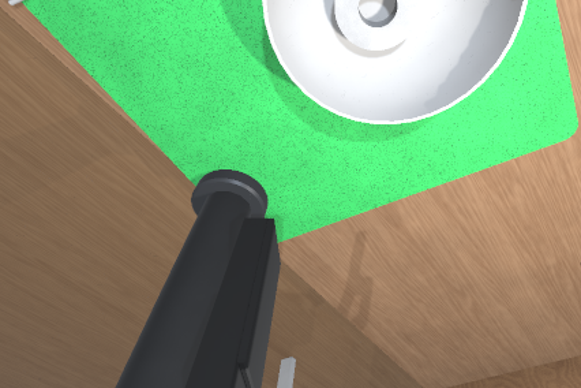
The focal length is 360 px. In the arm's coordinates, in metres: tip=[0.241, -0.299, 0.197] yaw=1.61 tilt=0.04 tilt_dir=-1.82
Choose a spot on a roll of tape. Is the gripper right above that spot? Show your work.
Roll of tape: pixel (393, 22)
Spot straight below the gripper: (378, 9)
Error right in the picture ≈ 0.012 m
Error up in the picture ≈ -0.005 m
Picture right, in the arm's axes = (cos(yaw), sin(yaw)) = (cos(1.61), sin(1.61)) = (-0.039, 0.999)
Picture up, in the arm's axes = (-sin(yaw), cos(yaw)) = (-0.999, -0.039)
Move = error right × picture right + error up × picture up = 0.012 × (-0.039, 0.999) + (-0.005) × (-0.999, -0.039) = (0.005, 0.012) m
New position = tip + move = (0.241, -0.299) + (0.005, 0.012) = (0.246, -0.287) m
Length of the move = √(0.005² + 0.012²) = 0.013 m
Lined up (within 0.02 m)? 0.013 < 0.02, so yes
